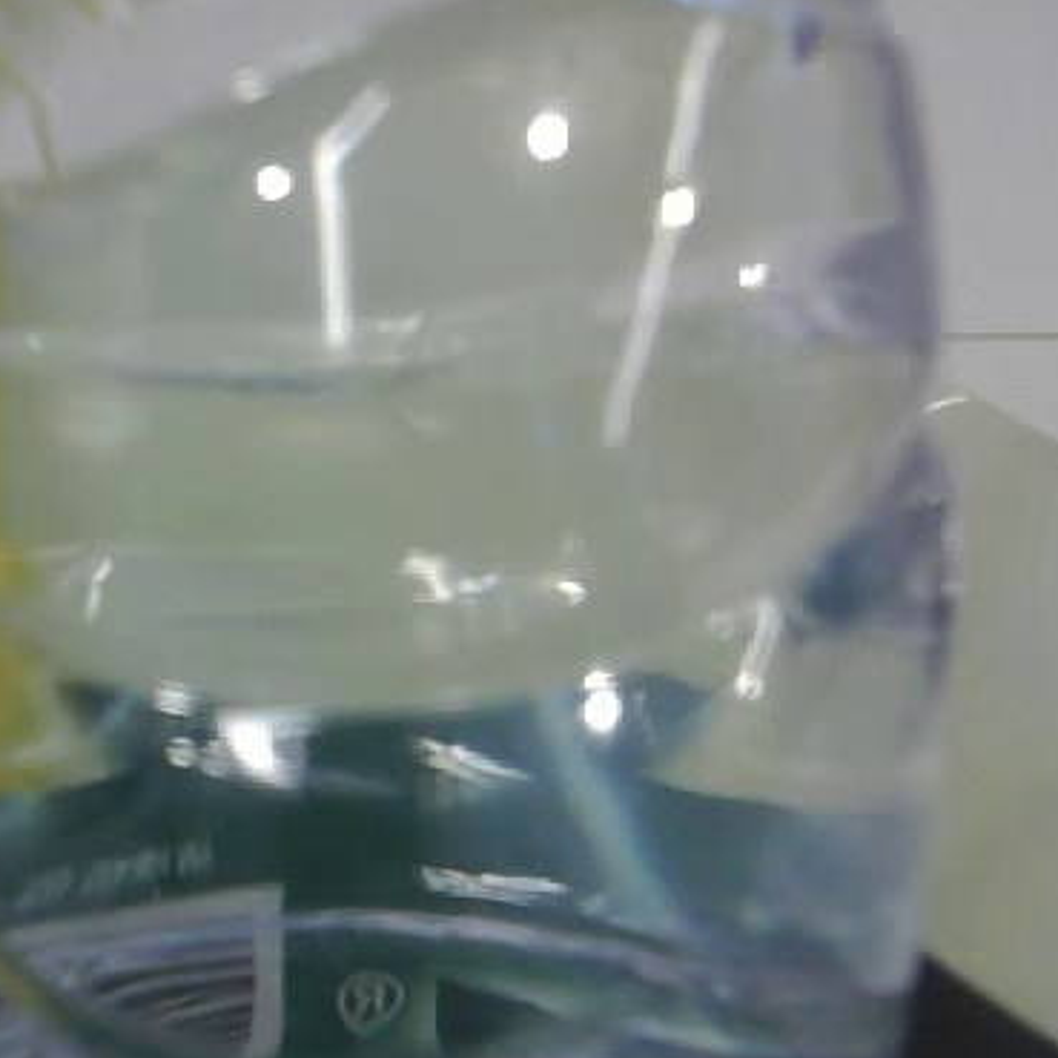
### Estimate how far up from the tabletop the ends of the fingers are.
Roughly 11.1 cm

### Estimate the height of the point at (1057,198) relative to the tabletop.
Roughly 0.0 cm

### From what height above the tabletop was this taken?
Roughly 20.8 cm

